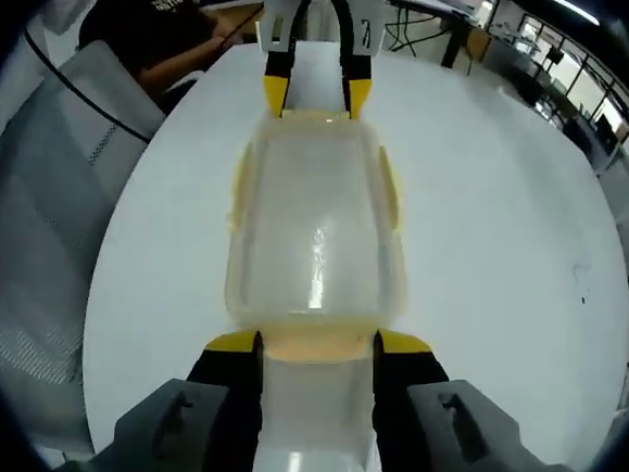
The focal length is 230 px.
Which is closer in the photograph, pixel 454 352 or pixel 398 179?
pixel 454 352

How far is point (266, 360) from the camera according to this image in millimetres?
127

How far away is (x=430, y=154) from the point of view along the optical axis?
0.208 meters

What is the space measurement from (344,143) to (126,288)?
0.224 m

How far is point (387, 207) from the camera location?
0.156 meters

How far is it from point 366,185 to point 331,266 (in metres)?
0.068

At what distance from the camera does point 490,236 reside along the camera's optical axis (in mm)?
171

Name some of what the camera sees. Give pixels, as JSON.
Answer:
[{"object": "grey mesh chair", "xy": [33, 250]}]

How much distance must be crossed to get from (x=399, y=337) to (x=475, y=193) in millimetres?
181

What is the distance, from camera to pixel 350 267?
0.136 m

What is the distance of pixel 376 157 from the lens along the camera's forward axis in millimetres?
182

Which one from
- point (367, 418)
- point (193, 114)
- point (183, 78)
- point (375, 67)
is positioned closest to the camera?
point (367, 418)

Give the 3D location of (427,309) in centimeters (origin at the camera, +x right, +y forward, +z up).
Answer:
(8.1, 14.4, -5.3)

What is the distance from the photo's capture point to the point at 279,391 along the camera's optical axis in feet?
0.393

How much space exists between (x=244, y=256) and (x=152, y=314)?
9.2 cm

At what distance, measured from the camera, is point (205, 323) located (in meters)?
0.135

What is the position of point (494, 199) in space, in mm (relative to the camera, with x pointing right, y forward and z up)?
(195, 190, 39)
